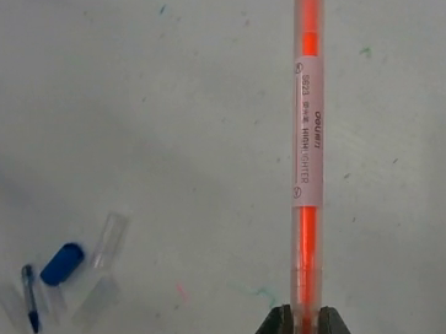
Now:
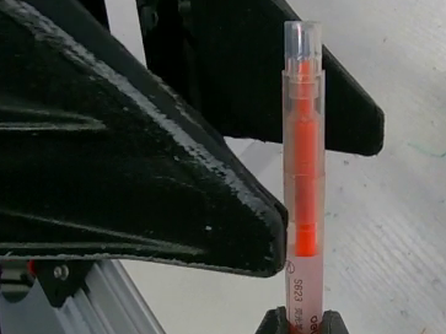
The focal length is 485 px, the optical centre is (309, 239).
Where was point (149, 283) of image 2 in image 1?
out of view
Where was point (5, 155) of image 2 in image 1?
out of view
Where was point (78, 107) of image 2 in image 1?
moved
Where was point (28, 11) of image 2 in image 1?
out of view
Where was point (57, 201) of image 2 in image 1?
out of view
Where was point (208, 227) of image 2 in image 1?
moved
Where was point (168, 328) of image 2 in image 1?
out of view
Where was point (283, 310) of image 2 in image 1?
on the gripper
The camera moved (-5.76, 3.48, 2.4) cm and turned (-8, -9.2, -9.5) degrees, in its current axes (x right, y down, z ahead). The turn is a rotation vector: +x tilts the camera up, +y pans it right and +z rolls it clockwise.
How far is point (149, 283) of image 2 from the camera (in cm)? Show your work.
In image 1: out of view, so can't triangulate
Depth: about 37.7 cm
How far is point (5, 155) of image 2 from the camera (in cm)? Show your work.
In image 1: out of view, so can't triangulate
Depth: about 9.0 cm
